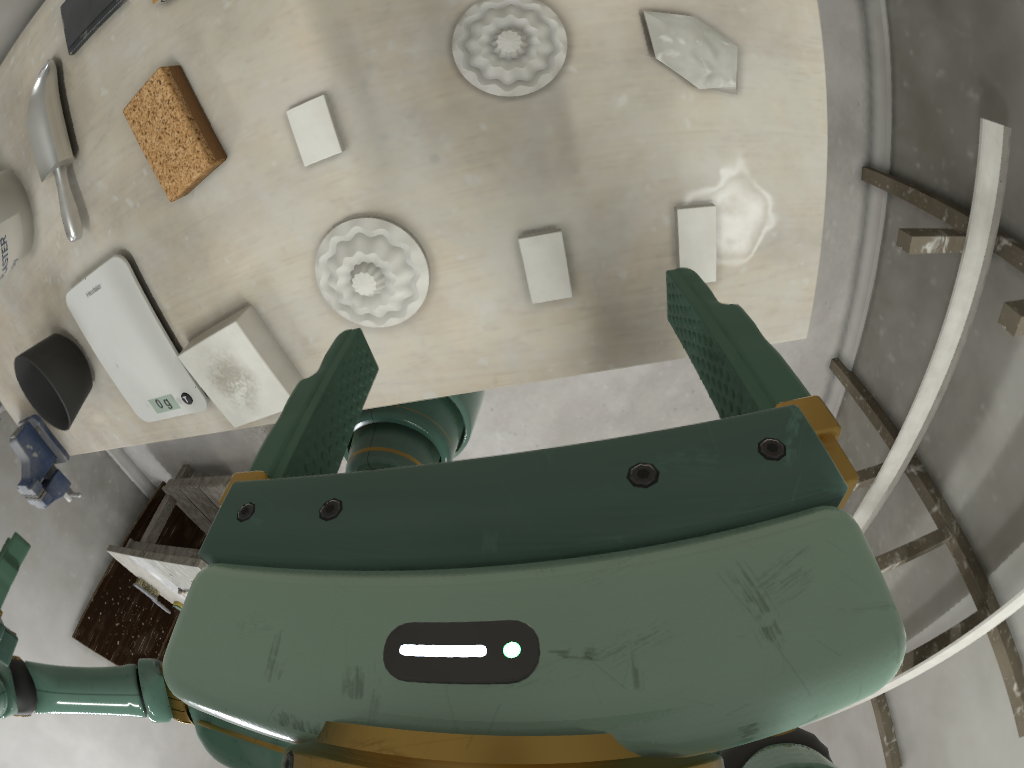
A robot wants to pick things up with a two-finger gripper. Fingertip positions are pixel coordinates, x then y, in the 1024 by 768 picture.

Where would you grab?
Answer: [[287, 142], [349, 116]]

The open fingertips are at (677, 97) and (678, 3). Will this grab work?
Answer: Yes

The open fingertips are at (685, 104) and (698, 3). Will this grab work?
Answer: Yes

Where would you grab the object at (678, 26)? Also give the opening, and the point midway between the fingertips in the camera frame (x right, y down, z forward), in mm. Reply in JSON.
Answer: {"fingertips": [[692, 5], [694, 102]], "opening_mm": 79, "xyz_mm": [132, -240, 227]}

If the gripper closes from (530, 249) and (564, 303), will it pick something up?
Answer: No

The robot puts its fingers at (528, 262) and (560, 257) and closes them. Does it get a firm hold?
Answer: No

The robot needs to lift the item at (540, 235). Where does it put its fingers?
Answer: [[512, 270], [579, 259]]

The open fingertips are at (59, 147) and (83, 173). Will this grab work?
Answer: Yes

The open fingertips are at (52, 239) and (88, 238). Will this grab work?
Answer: No

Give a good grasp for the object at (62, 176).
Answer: [[53, 185], [84, 154]]

